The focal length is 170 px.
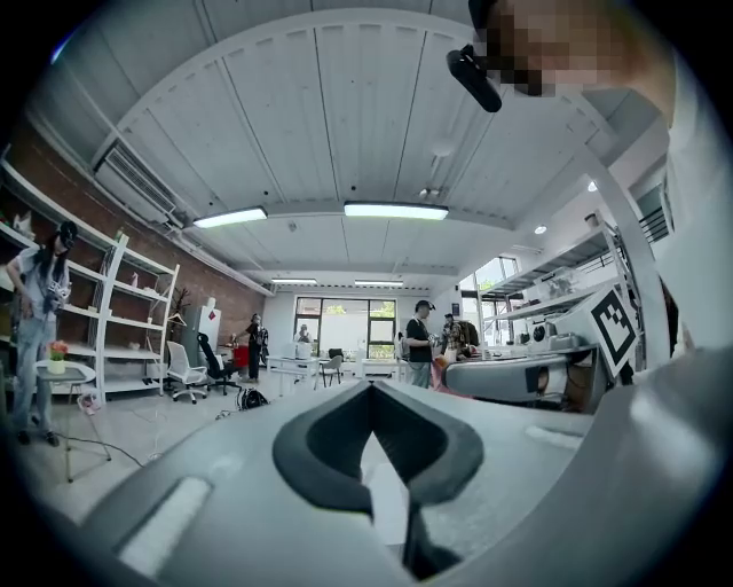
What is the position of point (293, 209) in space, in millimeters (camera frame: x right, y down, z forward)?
(-998, -1144, 2071)

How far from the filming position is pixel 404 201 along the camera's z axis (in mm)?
2114

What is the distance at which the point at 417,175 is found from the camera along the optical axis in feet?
5.611

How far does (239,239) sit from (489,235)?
467.5 centimetres

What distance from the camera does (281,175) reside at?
5.503 ft

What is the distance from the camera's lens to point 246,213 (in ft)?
5.748

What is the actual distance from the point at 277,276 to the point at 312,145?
4091mm

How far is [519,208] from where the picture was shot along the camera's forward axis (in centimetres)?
189.7

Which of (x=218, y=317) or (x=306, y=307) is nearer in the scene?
(x=218, y=317)

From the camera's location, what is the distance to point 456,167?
1532mm

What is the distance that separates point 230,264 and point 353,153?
14.078ft

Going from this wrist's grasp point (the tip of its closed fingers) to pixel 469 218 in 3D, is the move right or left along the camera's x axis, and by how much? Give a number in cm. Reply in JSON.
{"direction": "right", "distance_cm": 141.7}

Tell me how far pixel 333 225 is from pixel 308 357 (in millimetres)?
2175

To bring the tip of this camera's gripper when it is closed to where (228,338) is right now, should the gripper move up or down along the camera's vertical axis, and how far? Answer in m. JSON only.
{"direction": "down", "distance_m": 1.089}

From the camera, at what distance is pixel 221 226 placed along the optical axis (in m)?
2.402

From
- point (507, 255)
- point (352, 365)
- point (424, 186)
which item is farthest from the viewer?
point (507, 255)

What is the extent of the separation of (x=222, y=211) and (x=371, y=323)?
4.802m

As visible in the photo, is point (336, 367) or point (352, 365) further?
point (352, 365)

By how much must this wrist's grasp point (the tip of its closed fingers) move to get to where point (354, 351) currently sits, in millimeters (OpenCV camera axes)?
(-454, 1767, 5259)

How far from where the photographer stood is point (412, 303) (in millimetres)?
5720

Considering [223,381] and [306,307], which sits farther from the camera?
[306,307]

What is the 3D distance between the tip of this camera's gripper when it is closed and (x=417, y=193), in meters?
2.372

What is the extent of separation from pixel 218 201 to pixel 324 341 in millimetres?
4597

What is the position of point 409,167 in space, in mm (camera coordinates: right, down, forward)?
(447, -1385, 1615)

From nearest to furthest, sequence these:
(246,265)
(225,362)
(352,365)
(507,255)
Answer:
(225,362) → (246,265) → (352,365) → (507,255)

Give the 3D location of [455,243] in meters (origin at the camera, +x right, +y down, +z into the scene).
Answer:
(1.650, -0.972, 3.017)

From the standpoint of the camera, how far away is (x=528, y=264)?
19.385 feet
